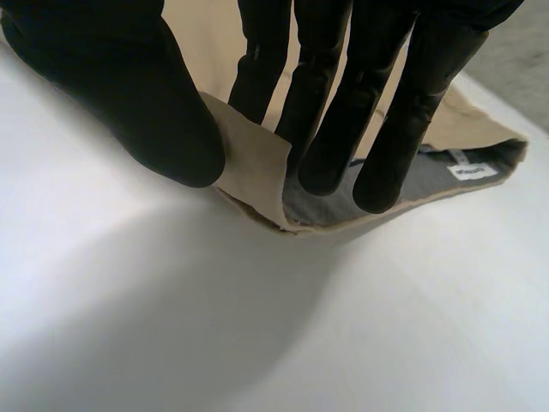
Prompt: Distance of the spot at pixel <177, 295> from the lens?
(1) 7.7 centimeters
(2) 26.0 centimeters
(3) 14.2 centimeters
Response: (3)

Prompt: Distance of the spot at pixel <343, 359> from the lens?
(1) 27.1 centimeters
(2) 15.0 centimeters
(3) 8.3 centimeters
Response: (2)

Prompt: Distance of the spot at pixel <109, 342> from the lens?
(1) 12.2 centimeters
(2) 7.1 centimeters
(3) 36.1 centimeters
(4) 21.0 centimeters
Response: (1)

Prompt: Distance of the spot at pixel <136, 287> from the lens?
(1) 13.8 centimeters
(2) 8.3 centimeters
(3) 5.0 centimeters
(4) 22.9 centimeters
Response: (1)

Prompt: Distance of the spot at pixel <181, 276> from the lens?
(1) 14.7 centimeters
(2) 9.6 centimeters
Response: (1)

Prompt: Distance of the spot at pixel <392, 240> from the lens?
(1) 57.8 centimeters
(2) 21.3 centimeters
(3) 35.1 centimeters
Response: (2)

